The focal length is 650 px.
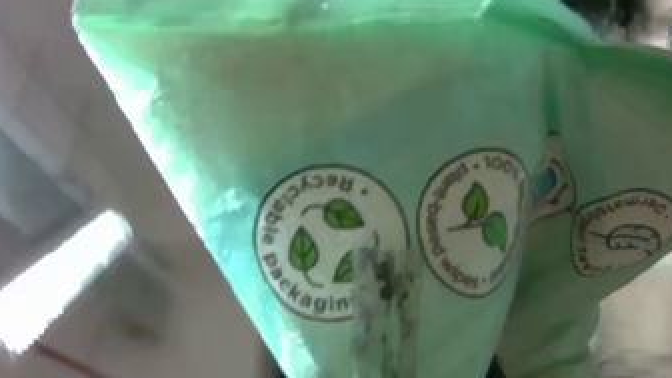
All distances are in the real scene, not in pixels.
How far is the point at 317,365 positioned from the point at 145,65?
37 millimetres

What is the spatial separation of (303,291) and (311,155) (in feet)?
0.044

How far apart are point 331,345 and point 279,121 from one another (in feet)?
0.075

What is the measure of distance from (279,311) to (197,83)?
26mm

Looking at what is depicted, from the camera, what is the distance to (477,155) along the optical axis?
66 mm

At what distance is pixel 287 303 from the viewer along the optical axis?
67 mm

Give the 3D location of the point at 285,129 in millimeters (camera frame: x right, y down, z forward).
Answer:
(-5, -6, 67)

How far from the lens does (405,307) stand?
0.064 metres

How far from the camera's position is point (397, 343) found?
64 millimetres

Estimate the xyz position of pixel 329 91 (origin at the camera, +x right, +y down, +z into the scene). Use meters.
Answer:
(-0.001, -0.010, 0.067)

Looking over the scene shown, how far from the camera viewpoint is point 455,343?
0.065 metres

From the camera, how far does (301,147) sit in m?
0.067

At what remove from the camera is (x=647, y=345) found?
481 mm

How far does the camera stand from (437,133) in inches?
2.59

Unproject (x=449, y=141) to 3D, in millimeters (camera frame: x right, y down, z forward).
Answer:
(12, -5, 66)

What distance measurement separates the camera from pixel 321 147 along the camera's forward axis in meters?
0.066
